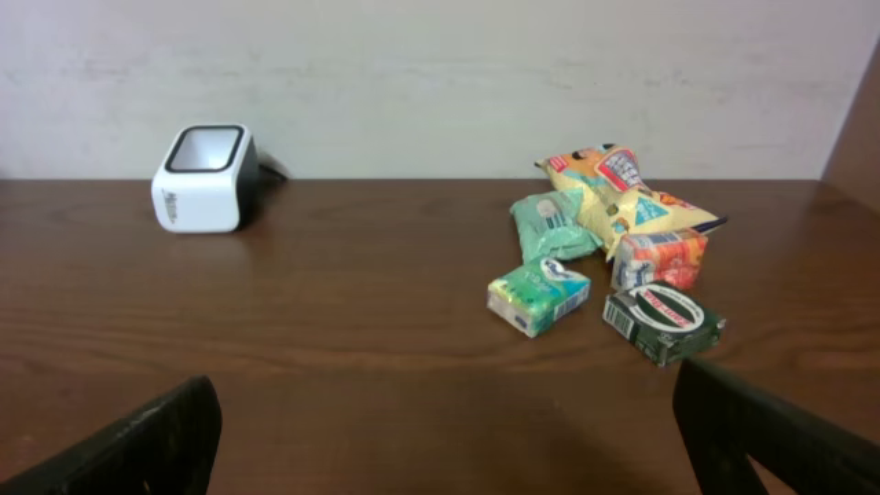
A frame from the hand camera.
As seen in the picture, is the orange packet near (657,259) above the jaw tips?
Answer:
yes
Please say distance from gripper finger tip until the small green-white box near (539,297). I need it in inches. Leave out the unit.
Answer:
10.4
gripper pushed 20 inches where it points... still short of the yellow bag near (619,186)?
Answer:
no
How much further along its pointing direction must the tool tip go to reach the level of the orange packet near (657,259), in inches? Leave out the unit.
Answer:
10.3
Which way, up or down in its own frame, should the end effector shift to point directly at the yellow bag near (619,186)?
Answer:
down
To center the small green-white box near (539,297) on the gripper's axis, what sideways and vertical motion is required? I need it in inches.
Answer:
right: 3.1, down: 4.3
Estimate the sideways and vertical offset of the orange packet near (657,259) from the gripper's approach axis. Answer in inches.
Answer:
right: 7.2, down: 3.6
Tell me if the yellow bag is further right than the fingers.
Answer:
yes
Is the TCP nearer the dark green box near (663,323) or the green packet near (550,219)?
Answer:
dark green box
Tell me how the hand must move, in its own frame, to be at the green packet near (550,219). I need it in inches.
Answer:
right: 4.4, down: 3.5, forward: 13.5
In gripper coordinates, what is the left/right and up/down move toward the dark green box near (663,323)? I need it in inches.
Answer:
right: 6.6, down: 4.6
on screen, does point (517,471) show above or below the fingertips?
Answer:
below
